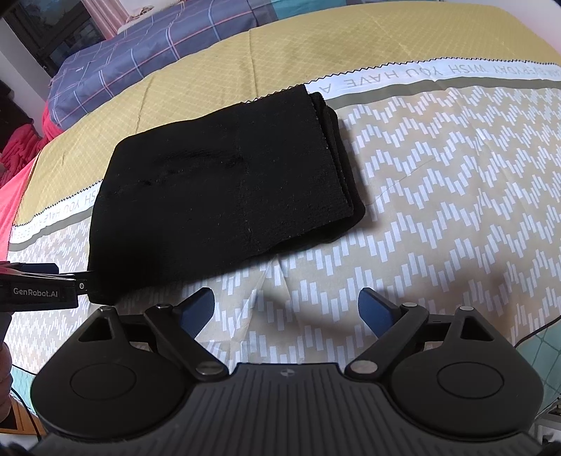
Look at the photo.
Point (445, 368) and point (218, 272): which is further from the camera?
Answer:
point (218, 272)
What is the distance between the camera and point (194, 243) in millimeters? Just the number.
Answer:
197
Give the pixel coordinates of any bedspread.
Answer:
(438, 196)
